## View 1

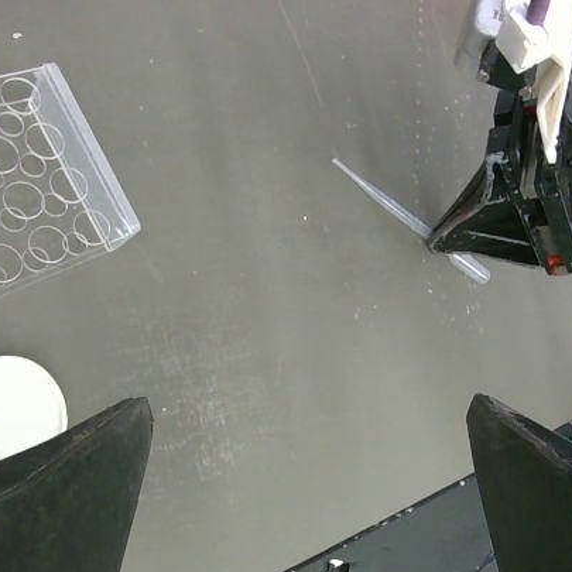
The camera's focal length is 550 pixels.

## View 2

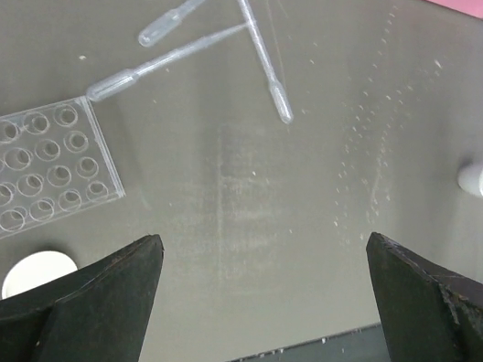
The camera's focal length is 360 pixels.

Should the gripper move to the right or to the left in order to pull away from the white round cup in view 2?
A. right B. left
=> B. left
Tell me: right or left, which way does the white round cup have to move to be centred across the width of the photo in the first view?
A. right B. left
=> A. right
